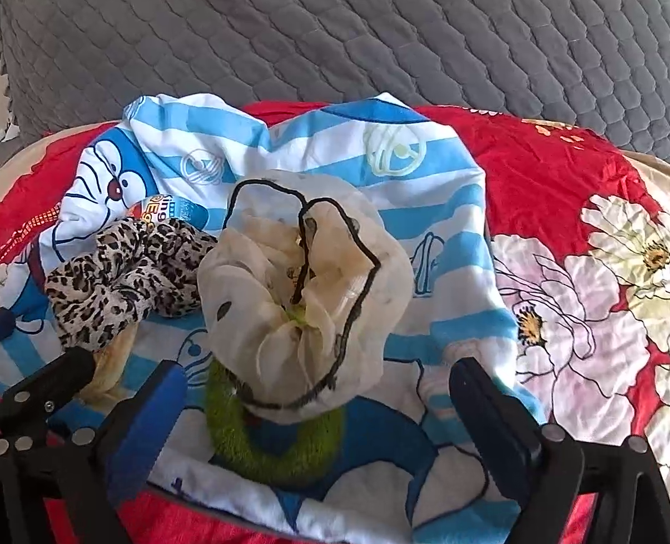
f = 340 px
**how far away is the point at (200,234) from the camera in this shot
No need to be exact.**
189 mm from the camera.

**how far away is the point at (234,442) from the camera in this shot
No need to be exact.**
127 mm from the camera.

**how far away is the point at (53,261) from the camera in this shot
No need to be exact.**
190 mm from the camera.

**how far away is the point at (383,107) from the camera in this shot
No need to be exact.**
188 mm from the camera.

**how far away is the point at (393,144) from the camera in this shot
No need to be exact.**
194 mm from the camera.

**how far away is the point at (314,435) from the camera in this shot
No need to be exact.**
118 mm from the camera.

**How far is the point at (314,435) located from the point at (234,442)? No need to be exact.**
I'd say 37 mm.

